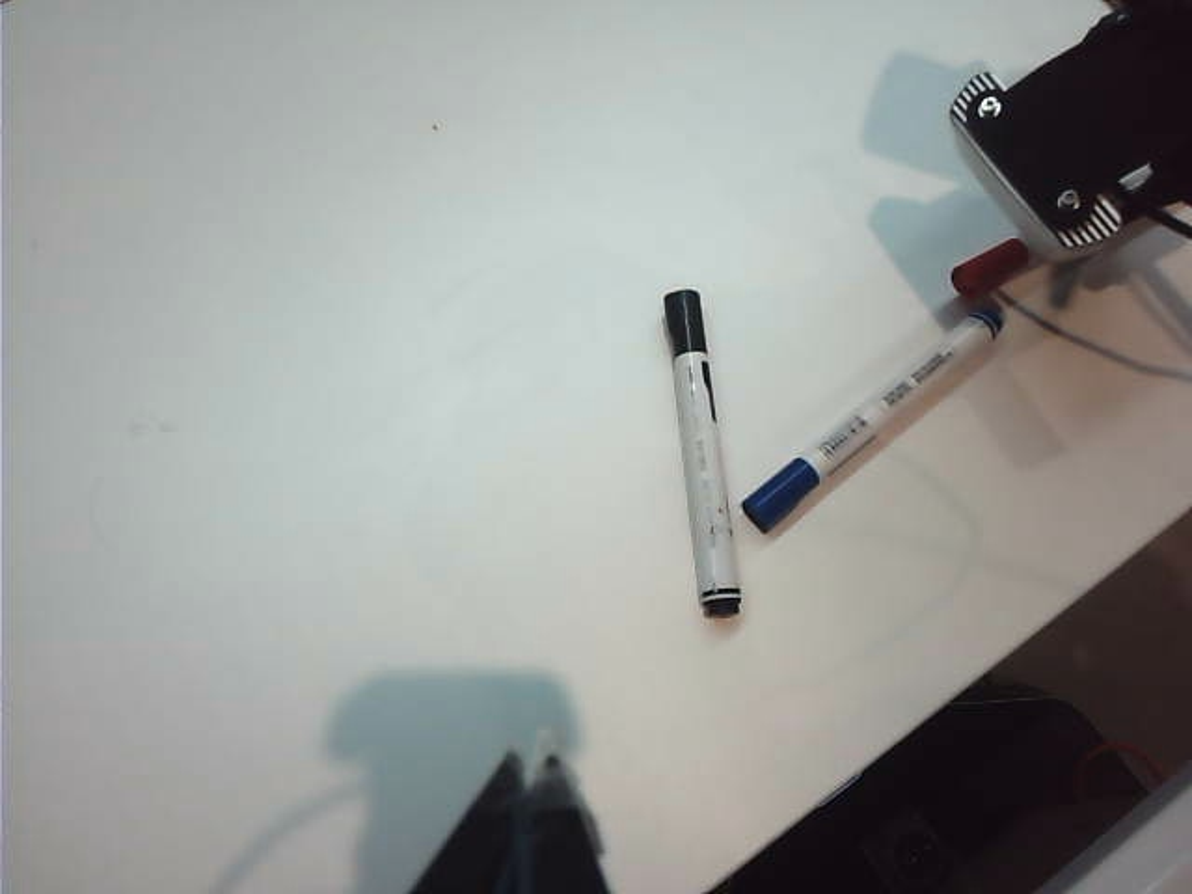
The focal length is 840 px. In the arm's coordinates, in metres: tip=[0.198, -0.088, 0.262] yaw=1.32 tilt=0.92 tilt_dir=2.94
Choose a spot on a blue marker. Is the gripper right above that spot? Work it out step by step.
Blue marker: pixel (801, 475)
Where the gripper would land: (617, 811)
Offset right in the picture: about 0.074 m
Offset up in the picture: about 0.128 m
Picture right, in the arm's axes = (cos(yaw), sin(yaw)) = (cos(1.32), sin(1.32)) = (0.248, 0.969)
Picture up, in the arm's axes = (-sin(yaw), cos(yaw)) = (-0.969, 0.248)
Move = offset right * picture right + offset up * picture up = 0.074 * (0.248, 0.969) + 0.128 * (-0.969, 0.248) = (-0.106, 0.103) m
Target = tip + move = (0.198, -0.088) + (-0.106, 0.103) = (0.092, 0.015) m
Length of the move = sqrt((-0.106)^2 + 0.103^2) = 0.148 m
Lined up (within 0.02 m)? 0.148 >= 0.02, so no
